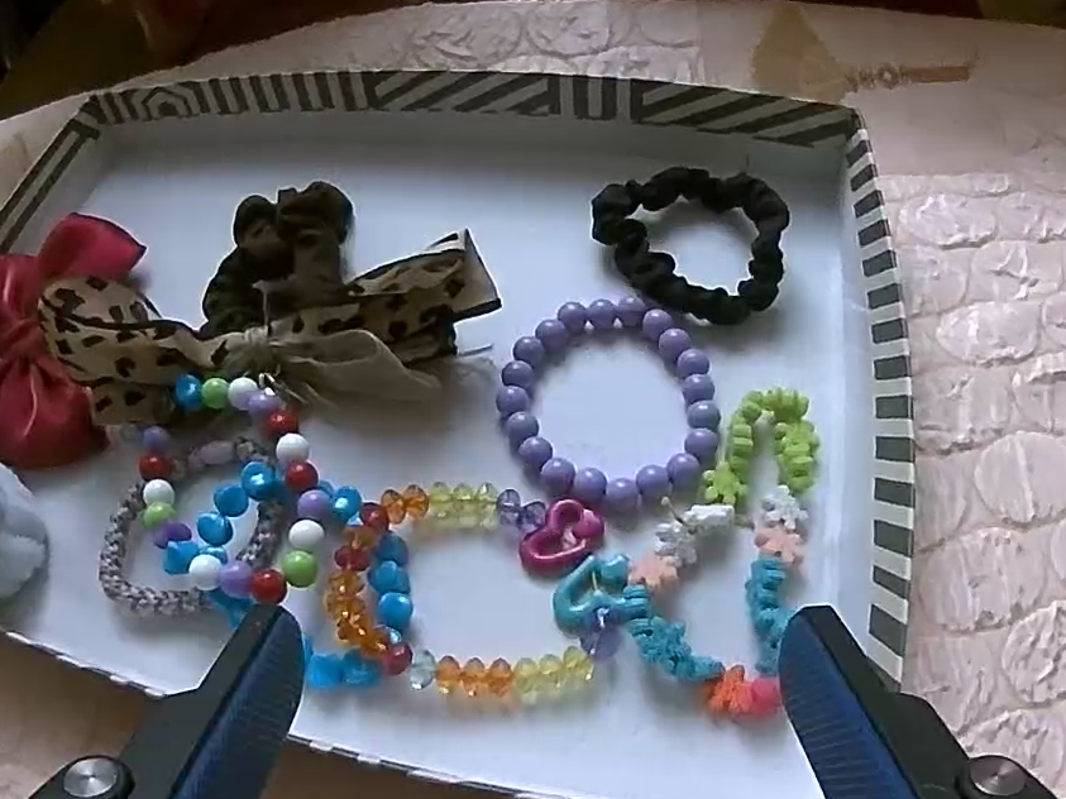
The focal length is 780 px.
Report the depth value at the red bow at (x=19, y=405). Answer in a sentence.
The distance from the camera to the red bow at (x=19, y=405) is 22.8 cm.
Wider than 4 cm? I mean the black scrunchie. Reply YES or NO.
YES
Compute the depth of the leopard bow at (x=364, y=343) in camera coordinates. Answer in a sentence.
The distance between the lens and the leopard bow at (x=364, y=343) is 20.7 cm.
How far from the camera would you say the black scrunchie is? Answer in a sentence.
The depth of the black scrunchie is 23.6 cm.
